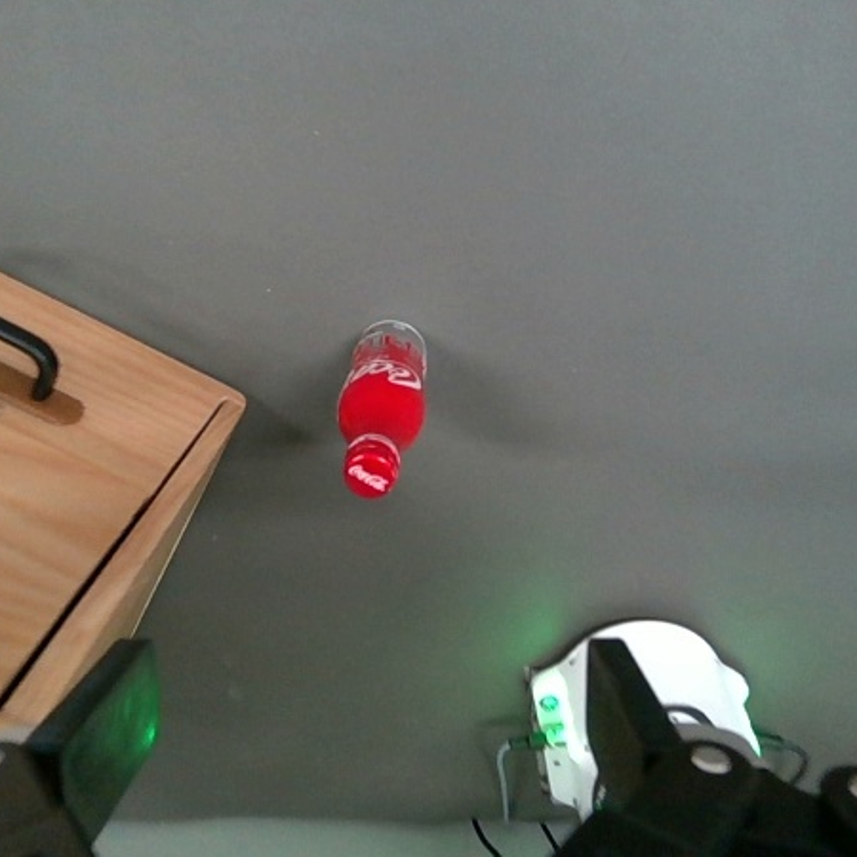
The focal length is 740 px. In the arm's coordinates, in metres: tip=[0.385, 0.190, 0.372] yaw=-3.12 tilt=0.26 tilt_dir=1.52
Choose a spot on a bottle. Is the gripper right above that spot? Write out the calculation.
Bottle: pixel (381, 408)
Going straight down, the gripper lands at: (405, 266)
Offset right in the image ≈ -0.012 m
Offset up in the image ≈ -0.053 m
Image right, in the arm's axes = (cos(yaw), sin(yaw)) = (cos(-3.12), sin(-3.12)) = (-1.000, -0.022)
Image up, in the arm's axes = (-sin(yaw), cos(yaw)) = (0.022, -1.000)
Move = offset right × image right + offset up × image up = -0.012 × (-1.000, -0.022) + (-0.053) × (0.022, -1.000) = (0.011, 0.053) m
New position = tip + move = (0.385, 0.190) + (0.011, 0.053) = (0.396, 0.243) m
Length of the move = √(0.011² + 0.053²) = 0.054 m
Lined up (within 0.02 m)? 0.054 ≥ 0.02, so no
